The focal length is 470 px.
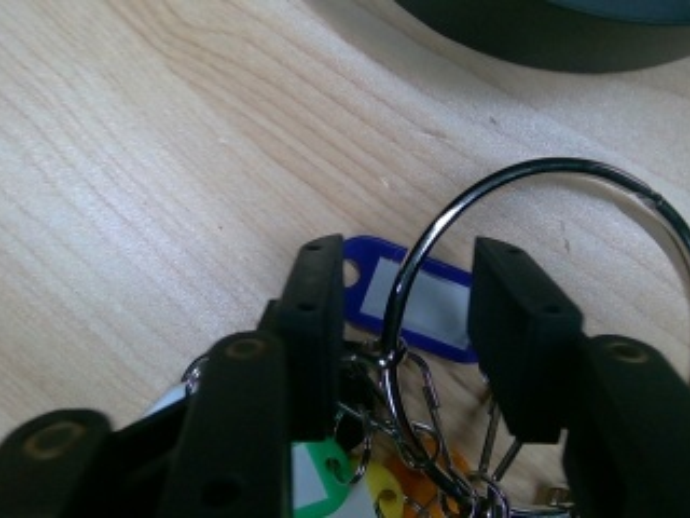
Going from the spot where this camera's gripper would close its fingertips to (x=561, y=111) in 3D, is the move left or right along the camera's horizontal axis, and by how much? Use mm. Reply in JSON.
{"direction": "right", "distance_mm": 39}

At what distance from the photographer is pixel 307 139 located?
115 millimetres

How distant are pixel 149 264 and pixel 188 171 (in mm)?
25

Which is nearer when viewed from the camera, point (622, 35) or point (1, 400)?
point (622, 35)

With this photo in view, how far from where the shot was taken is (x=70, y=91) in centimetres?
11.5

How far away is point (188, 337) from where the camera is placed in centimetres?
11.9

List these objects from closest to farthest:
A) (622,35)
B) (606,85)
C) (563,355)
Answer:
(563,355) → (622,35) → (606,85)

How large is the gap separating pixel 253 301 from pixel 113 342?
1.43 inches

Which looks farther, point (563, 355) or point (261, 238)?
point (261, 238)

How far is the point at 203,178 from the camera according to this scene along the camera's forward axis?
11.6cm

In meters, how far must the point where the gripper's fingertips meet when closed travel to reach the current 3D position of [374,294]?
0.008

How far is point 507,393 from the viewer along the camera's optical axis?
2.98 inches

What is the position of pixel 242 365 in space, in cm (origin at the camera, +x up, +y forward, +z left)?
(-1.5, 6.6, 1.4)

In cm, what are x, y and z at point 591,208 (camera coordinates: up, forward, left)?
(1.3, 11.4, -6.2)

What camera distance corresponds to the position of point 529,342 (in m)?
0.068

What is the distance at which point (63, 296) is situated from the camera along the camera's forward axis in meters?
0.119

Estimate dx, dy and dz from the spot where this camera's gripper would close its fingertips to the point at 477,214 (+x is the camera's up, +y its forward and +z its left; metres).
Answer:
(0.017, 0.003, -0.018)

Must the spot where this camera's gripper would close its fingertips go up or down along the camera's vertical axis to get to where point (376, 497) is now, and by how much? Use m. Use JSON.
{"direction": "down", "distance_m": 0.051}

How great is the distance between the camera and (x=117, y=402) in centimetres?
12.0

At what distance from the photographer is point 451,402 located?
119mm

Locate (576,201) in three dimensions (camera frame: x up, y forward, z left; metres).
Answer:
(0.014, 0.114, -0.058)

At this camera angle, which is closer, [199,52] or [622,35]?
[622,35]

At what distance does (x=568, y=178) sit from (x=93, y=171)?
116 millimetres

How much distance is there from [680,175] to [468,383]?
0.246 feet

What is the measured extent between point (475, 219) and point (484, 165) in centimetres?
1.3

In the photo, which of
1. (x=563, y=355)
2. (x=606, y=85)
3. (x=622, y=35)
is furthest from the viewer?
(x=606, y=85)
